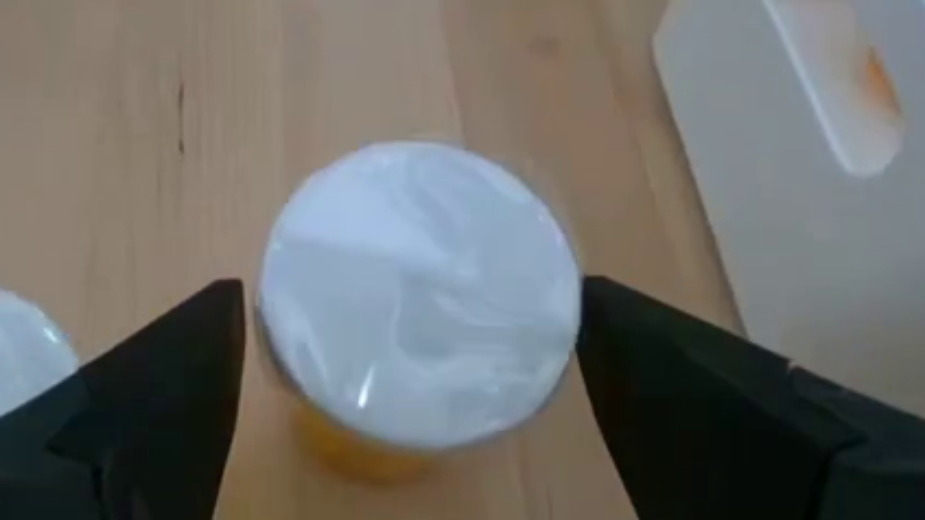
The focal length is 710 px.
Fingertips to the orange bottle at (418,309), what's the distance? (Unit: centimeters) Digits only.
1.7
